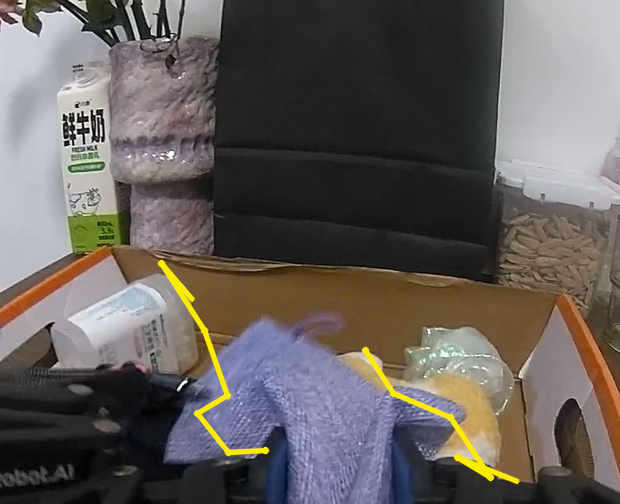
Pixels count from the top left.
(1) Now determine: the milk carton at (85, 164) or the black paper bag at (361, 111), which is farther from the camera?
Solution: milk carton
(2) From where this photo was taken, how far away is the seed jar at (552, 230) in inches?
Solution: 14.8
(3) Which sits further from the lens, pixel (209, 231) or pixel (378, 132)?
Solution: pixel (209, 231)
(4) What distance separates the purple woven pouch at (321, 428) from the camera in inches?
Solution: 5.1
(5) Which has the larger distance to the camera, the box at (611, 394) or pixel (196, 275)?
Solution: pixel (196, 275)
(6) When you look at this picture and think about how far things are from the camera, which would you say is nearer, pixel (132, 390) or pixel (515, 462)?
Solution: pixel (132, 390)
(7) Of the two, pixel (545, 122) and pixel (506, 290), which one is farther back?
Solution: pixel (545, 122)
